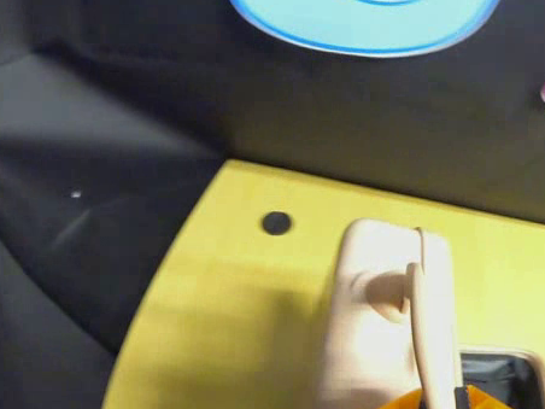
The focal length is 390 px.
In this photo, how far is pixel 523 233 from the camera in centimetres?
61.3

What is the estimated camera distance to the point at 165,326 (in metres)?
0.544

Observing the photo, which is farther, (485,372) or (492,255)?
(492,255)

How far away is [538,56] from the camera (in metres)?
0.336

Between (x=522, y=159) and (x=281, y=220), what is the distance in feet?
1.346

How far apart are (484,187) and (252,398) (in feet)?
1.636

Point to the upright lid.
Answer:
(380, 316)

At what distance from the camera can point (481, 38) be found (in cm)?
35.3

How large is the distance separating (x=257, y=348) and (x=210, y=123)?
414mm

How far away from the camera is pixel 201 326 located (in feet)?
1.779

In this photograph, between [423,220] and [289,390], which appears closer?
[289,390]

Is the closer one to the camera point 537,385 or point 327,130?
point 537,385

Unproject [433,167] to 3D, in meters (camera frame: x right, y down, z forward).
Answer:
(0.242, -0.066, 0.555)

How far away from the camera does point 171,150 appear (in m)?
0.758

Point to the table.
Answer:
(218,354)

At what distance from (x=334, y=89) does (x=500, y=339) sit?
47.7 cm

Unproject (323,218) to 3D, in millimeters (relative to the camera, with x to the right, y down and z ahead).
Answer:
(89, 28, 679)

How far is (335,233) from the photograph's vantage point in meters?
0.653

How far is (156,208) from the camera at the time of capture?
33.01 inches
